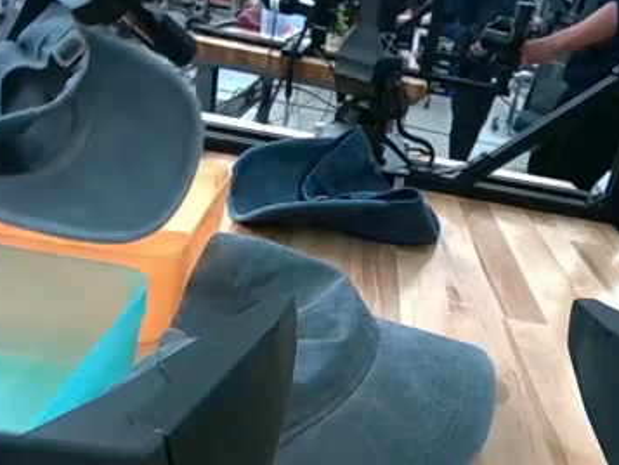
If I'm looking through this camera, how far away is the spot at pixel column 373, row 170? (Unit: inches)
Approx. 27.8 in.
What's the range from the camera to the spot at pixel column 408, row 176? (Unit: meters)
Approx. 0.755 m.
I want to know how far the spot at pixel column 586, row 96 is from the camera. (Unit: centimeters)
Approx. 69.4 cm.
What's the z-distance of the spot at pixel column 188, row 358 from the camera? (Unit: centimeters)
Approx. 7.9 cm.
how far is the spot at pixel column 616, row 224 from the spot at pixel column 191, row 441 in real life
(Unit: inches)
Approx. 32.2 in.
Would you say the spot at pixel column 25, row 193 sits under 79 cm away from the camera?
Yes.
